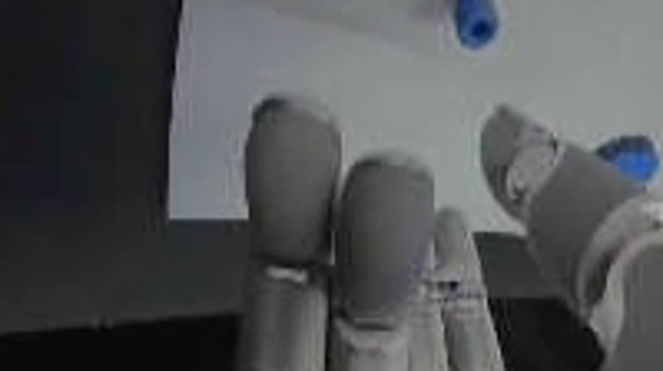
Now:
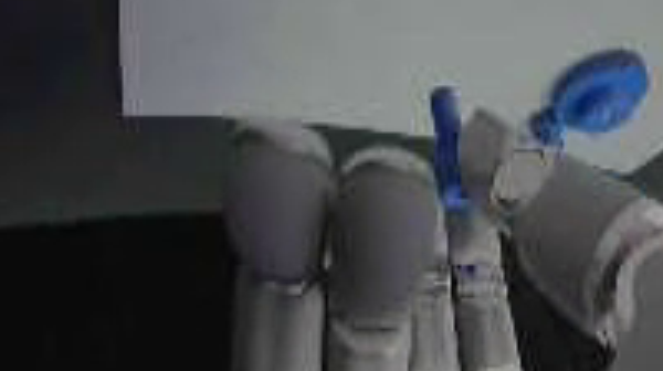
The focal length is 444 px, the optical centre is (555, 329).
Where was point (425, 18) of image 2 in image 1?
[463, 127]
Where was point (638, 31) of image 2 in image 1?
[649, 120]
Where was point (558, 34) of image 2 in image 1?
[579, 130]
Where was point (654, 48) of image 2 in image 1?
out of view
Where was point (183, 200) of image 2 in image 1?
[223, 301]
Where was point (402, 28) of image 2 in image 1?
[442, 137]
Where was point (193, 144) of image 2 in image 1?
[235, 248]
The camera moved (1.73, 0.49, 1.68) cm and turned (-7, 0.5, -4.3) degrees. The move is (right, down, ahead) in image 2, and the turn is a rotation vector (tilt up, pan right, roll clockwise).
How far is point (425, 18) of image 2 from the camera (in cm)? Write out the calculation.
In image 1: (463, 127)
Lens distortion: too large to triangulate
Depth ≈ 16.5 cm
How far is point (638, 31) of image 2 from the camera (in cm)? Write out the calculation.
In image 1: (649, 120)
Lens distortion: too large to triangulate
Depth ≈ 21.9 cm
